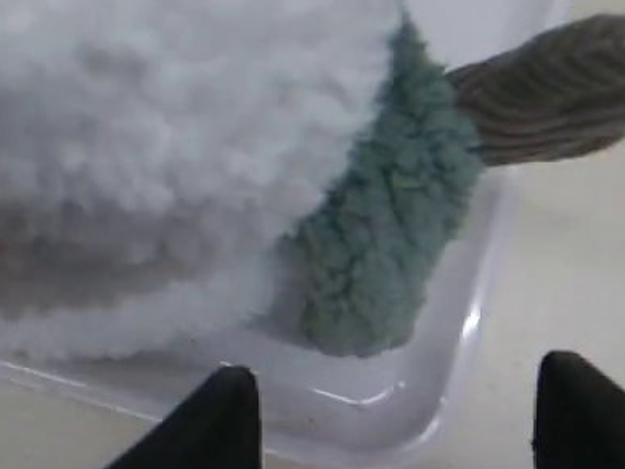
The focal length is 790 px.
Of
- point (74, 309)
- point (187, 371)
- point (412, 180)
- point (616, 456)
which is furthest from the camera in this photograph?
point (187, 371)

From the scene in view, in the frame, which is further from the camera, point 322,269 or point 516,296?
point 516,296

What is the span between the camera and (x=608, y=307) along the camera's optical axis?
263 millimetres

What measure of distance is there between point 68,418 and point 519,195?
15.7 centimetres

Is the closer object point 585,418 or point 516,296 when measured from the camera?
point 585,418

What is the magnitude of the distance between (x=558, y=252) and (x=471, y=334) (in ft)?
0.138

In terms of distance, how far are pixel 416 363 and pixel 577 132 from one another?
13.1 cm

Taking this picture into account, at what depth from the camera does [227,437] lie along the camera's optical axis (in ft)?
0.325

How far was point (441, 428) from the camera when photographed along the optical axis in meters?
0.251

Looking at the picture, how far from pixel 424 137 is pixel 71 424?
0.150m

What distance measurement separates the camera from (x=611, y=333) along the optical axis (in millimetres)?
262

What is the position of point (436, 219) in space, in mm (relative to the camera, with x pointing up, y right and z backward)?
(3, 23, -146)

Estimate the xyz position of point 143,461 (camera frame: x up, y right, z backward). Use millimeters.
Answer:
(-25, -18, -89)

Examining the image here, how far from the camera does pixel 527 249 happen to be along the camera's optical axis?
0.261m

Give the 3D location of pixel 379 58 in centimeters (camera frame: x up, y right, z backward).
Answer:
(2.3, 0.9, -10.2)

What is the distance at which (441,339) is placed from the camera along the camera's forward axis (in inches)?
9.81

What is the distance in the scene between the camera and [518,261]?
26.0cm

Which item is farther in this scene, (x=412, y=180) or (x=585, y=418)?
(x=412, y=180)

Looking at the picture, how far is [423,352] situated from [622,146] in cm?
10.1

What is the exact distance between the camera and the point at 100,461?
0.236 m

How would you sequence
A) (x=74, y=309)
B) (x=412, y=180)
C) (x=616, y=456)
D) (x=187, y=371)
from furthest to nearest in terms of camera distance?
(x=187, y=371) > (x=412, y=180) > (x=74, y=309) > (x=616, y=456)

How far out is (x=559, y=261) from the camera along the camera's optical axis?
262 millimetres
